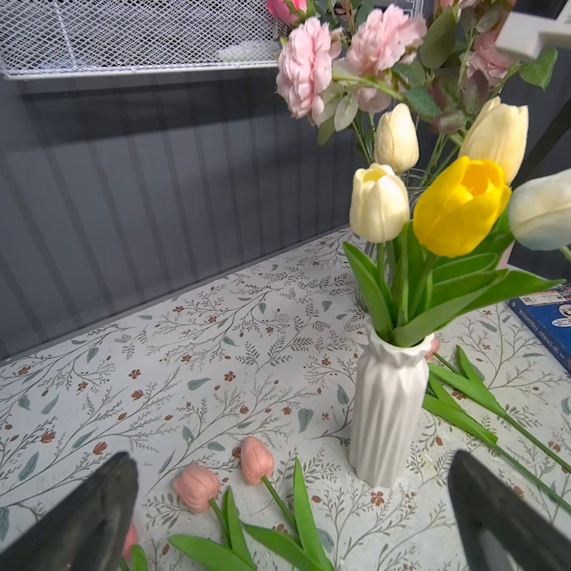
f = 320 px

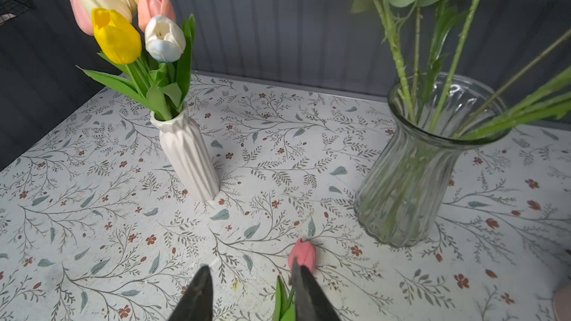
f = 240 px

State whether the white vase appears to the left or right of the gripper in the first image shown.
right
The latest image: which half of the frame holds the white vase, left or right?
left
